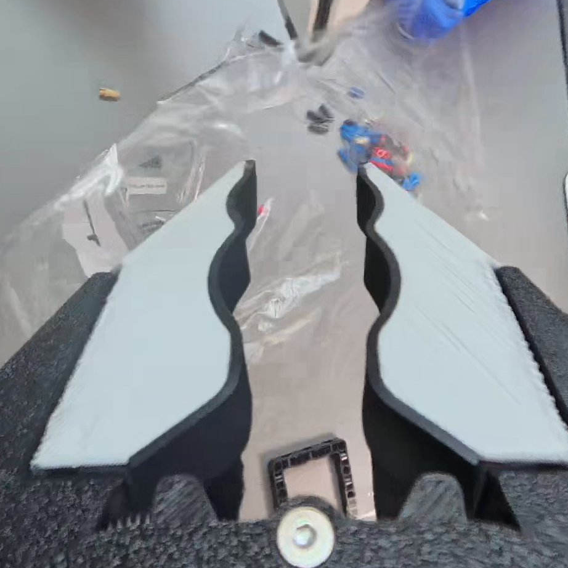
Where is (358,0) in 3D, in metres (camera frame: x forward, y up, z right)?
(0.159, 0.100, 0.027)

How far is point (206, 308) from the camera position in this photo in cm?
8.8

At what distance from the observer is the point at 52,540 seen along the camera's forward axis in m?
0.061

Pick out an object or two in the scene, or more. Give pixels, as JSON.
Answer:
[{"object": "bag", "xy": [167, 201]}]

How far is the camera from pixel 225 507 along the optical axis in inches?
12.96

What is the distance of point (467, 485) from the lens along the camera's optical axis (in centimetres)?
6.7

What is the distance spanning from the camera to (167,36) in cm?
35.6

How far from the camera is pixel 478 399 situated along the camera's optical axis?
0.236 ft

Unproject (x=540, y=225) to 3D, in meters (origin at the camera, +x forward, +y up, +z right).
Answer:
(0.477, 0.063, 0.258)

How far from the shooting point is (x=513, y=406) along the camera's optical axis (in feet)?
0.232

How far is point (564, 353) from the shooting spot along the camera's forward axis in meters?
0.077
